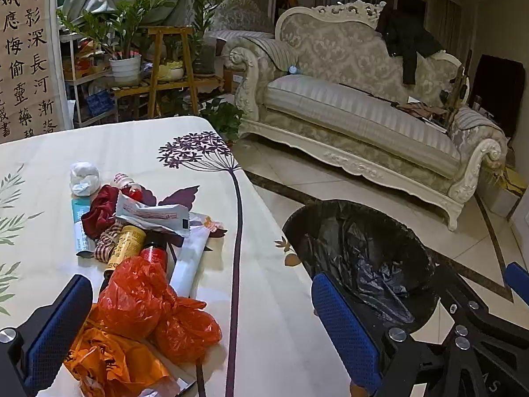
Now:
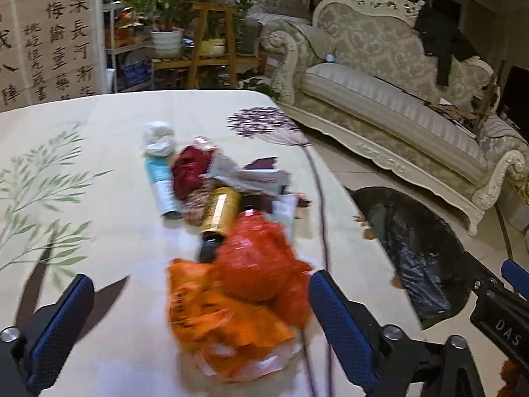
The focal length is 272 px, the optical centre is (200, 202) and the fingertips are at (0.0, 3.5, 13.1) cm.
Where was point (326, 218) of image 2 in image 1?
[242, 247]
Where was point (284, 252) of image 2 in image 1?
[161, 293]
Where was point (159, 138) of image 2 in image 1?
[81, 178]
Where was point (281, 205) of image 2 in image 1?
[188, 238]
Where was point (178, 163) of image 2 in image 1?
[94, 203]
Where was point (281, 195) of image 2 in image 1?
[185, 229]
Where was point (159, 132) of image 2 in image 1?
[81, 173]
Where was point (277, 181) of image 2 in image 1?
[178, 216]
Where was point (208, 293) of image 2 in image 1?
[93, 330]
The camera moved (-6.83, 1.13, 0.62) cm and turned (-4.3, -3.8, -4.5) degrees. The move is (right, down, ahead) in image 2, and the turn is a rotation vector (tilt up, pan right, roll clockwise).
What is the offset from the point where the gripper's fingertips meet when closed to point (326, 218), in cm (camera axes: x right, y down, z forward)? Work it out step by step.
In image 1: (242, 247)
Lens distortion: too large to triangulate
Estimated depth ≈ 24.3 cm
Right of the camera ≈ 12.2 cm
Down from the camera ≈ 1.5 cm
From the fingertips = (right, down, depth) - fingertips = (12.2, 1.5, 24.3) - (0.0, 3.5, 13.1) = (12.2, -2.0, 11.2) cm
Between the fingers? no
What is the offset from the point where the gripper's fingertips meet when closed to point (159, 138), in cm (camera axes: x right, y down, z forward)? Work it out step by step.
In image 1: (81, 178)
Lens distortion: too large to triangulate
Estimated depth ≈ 29.3 cm
Right of the camera ≈ -4.6 cm
Down from the camera ≈ -7.1 cm
From the fingertips = (right, down, depth) - fingertips = (-4.6, -7.1, 29.3) - (0.0, 3.5, 13.1) = (-4.6, -10.6, 16.2) cm
Between the fingers? no
